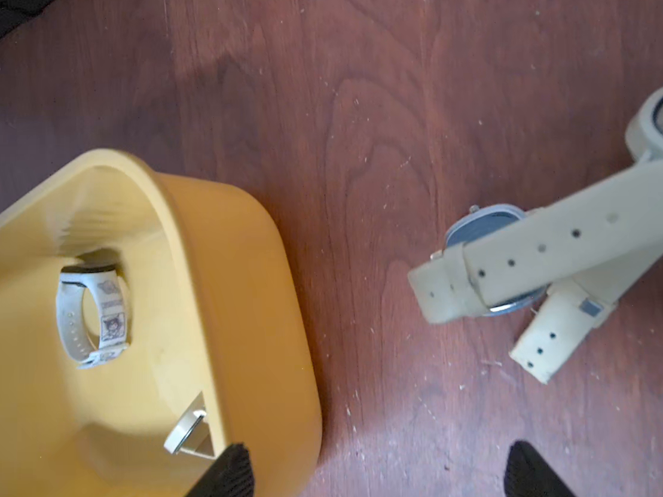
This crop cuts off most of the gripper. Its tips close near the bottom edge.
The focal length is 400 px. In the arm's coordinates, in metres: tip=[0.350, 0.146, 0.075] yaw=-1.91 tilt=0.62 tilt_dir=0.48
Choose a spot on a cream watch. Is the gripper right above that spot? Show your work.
Cream watch: pixel (601, 246)
Where the gripper would land: (465, 375)
Error right in the image ≈ 0.043 m
Error up in the image ≈ 0.050 m
Image right, in the arm's axes = (cos(yaw), sin(yaw)) = (cos(-1.91), sin(-1.91)) = (-0.333, -0.943)
Image up, in the arm's axes = (-sin(yaw), cos(yaw)) = (0.943, -0.333)
Move = error right * image right + error up * image up = 0.043 * (-0.333, -0.943) + 0.050 * (0.943, -0.333) = (0.033, -0.057) m
Goal = tip + move = (0.350, 0.146) + (0.033, -0.057) = (0.383, 0.089) m
Distance to move = sqrt(0.033^2 + (-0.057)^2) = 0.066 m
Lined up (within 0.02 m)? 0.066 >= 0.02, so no
